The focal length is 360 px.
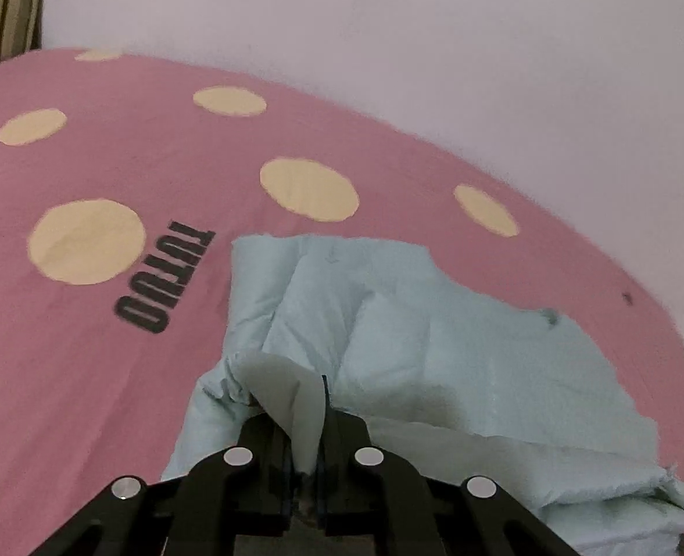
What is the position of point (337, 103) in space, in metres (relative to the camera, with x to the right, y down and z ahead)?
(-0.002, -0.305, 0.576)

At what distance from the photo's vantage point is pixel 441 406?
8.79 inches

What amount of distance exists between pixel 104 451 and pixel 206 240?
182 mm

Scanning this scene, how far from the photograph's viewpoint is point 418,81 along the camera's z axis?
527 millimetres

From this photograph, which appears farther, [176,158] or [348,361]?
[176,158]

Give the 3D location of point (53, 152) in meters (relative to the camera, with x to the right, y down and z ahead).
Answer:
(-0.313, -0.148, 0.285)

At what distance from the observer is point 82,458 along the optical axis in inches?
5.50

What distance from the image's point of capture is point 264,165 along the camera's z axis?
373 millimetres

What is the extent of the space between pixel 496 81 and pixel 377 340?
0.506 m

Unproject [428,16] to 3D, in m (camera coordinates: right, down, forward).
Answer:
(0.148, -0.417, 0.451)

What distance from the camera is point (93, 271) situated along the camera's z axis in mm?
220

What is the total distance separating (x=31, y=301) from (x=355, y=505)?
0.252 m

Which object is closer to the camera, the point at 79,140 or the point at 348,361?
the point at 348,361

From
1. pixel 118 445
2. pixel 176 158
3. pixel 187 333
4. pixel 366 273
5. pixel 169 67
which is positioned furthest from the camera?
pixel 169 67

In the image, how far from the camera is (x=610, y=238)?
1.975ft

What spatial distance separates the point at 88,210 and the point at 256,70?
445 mm

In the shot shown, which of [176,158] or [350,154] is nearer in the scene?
[176,158]

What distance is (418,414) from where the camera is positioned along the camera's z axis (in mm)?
213

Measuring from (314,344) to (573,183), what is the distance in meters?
0.614

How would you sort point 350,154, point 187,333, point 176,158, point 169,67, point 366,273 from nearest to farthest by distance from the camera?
point 187,333 < point 366,273 < point 176,158 < point 350,154 < point 169,67

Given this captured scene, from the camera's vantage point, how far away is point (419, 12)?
0.449m

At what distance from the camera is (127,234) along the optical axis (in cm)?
25.4

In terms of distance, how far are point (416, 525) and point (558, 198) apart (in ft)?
2.294
